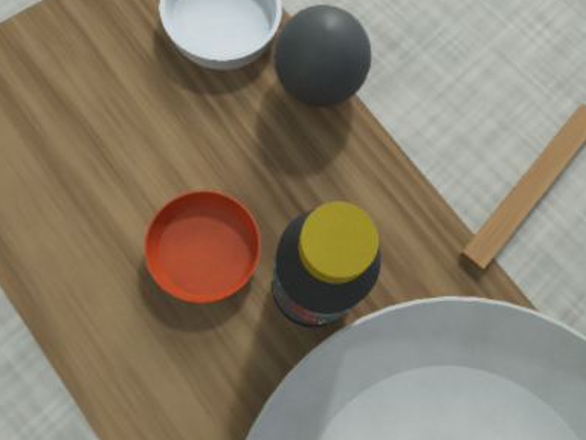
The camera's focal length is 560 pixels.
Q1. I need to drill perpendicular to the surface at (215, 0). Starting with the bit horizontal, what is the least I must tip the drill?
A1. About 90 deg.

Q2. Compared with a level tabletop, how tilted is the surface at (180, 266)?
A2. About 0 deg.

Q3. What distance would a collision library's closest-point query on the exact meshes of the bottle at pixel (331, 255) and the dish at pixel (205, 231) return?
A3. About 10 millimetres.

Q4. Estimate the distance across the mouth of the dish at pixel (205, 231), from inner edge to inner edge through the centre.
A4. About 61 millimetres.

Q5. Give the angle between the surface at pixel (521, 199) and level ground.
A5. About 1 deg.

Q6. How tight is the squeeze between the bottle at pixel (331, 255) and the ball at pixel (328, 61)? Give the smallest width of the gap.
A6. About 78 millimetres.

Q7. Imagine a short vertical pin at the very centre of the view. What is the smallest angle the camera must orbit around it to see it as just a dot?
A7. About 17 deg.

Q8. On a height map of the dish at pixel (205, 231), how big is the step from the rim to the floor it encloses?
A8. About 12 millimetres.

